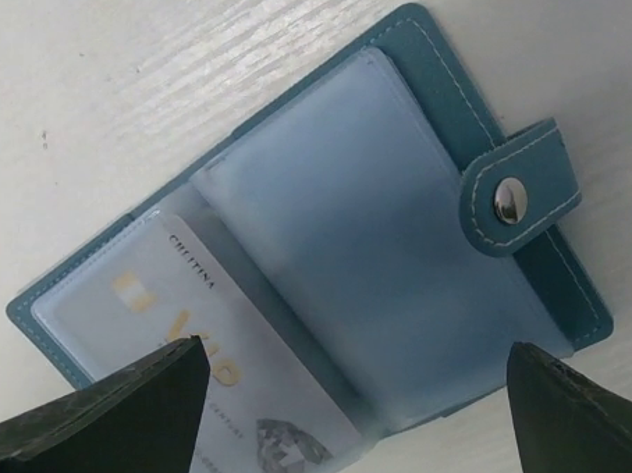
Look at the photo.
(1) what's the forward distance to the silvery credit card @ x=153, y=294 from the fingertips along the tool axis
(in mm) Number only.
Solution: 23
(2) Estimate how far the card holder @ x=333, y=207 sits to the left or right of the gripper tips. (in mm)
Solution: left 7
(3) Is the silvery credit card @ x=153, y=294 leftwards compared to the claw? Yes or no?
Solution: Yes
